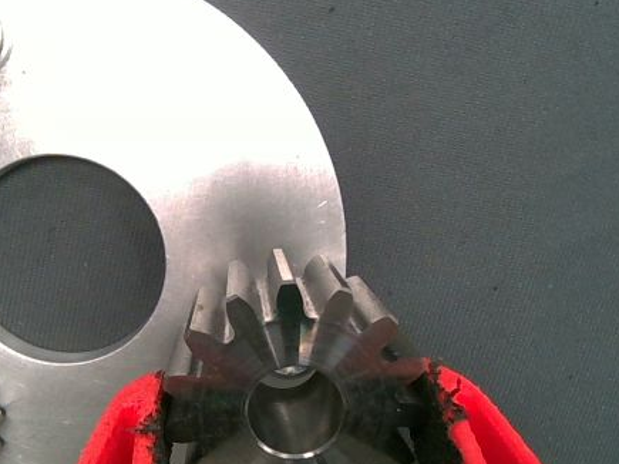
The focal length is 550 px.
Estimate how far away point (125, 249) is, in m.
0.138
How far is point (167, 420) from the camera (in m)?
0.085
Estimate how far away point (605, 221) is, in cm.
14.1
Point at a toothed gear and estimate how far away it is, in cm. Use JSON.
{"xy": [286, 382], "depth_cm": 9.1}
